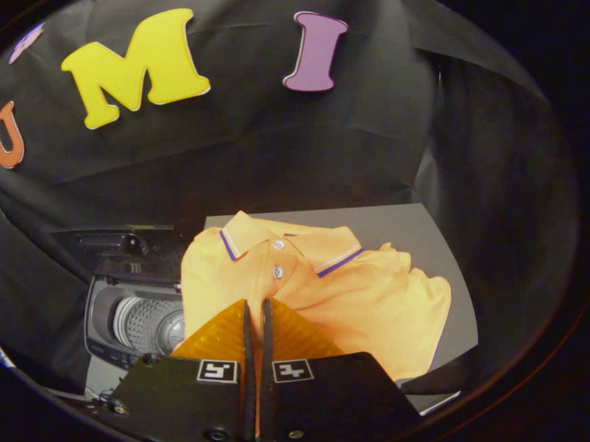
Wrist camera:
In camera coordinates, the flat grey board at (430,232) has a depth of 28.3 centimetres.
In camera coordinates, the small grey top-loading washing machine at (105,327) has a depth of 35.9 centimetres.
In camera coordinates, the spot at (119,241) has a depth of 29.9 centimetres.
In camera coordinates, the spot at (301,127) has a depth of 54.3 centimetres.
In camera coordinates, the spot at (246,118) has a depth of 48.4 centimetres.
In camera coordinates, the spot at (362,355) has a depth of 6.9 centimetres.
